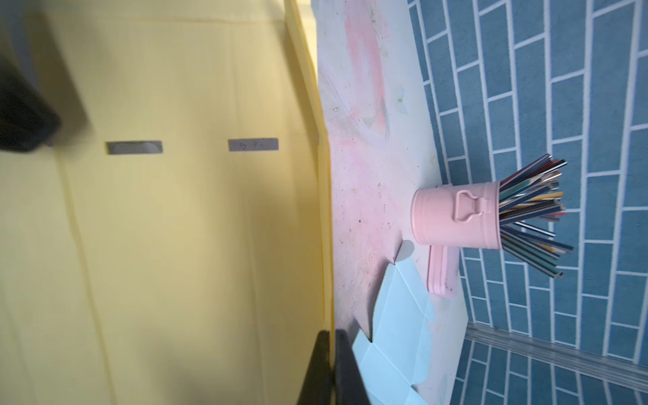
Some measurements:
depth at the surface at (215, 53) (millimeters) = 94
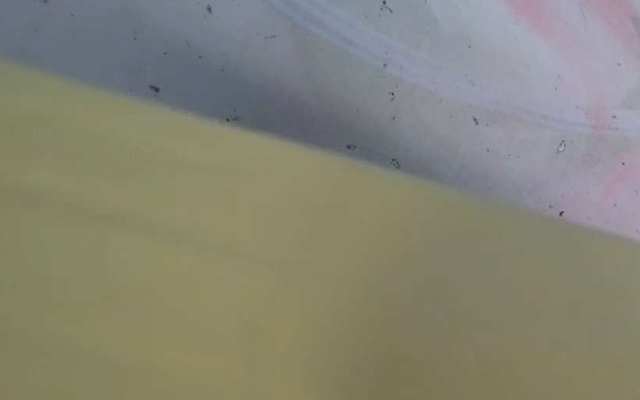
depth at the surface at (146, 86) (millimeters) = 263
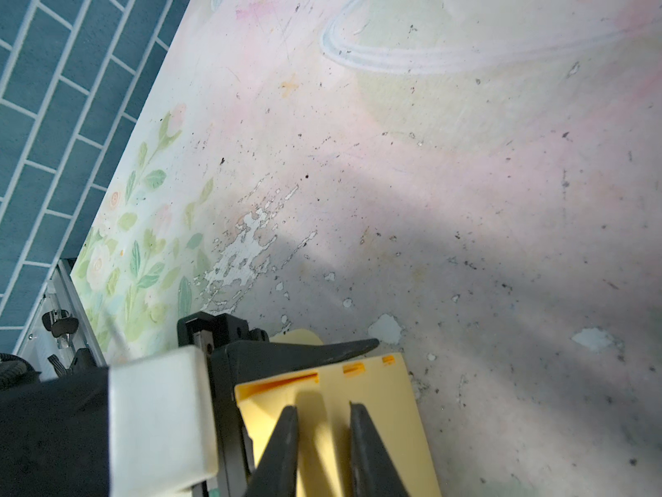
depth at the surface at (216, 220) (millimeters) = 290
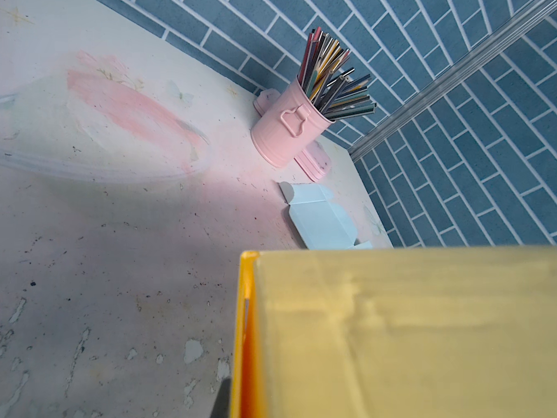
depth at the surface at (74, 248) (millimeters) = 206
